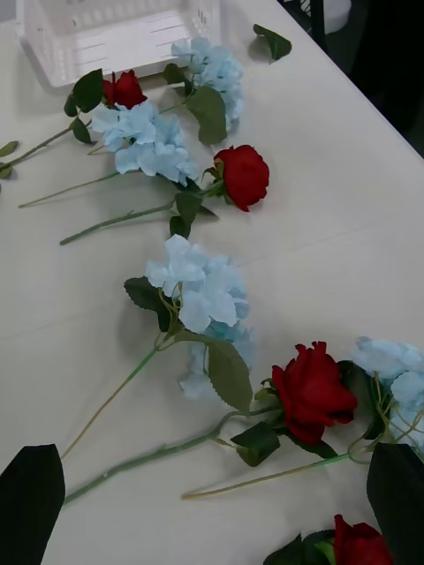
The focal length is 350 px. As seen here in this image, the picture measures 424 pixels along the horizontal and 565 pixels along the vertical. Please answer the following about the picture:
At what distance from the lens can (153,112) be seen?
0.497 metres

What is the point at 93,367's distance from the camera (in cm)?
40.6

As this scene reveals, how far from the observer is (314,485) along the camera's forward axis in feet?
1.086

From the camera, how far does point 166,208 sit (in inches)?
20.23

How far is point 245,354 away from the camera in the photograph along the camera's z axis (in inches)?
13.87

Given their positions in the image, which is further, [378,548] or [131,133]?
[131,133]

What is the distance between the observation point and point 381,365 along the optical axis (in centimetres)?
28.9

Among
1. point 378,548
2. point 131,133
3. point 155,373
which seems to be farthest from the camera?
point 131,133

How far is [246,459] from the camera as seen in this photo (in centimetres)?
34.2

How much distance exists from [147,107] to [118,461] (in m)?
0.453

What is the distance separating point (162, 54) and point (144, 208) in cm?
41.3

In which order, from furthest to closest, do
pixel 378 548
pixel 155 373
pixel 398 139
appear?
pixel 398 139 → pixel 155 373 → pixel 378 548

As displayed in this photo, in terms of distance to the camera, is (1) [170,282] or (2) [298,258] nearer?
(1) [170,282]

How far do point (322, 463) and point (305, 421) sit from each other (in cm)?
4.0

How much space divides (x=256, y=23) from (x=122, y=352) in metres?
0.773

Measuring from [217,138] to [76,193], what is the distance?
24.4 cm

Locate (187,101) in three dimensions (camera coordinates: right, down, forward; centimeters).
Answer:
(-3.3, -30.2, 57.1)

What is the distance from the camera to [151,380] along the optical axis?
1.291ft

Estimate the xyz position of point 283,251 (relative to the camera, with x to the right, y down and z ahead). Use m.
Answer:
(0.101, -0.043, 0.463)

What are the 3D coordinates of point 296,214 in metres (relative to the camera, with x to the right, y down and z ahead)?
(0.126, -0.097, 0.491)

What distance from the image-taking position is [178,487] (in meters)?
0.339

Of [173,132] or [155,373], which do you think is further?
[173,132]

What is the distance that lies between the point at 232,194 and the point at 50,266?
27.3cm
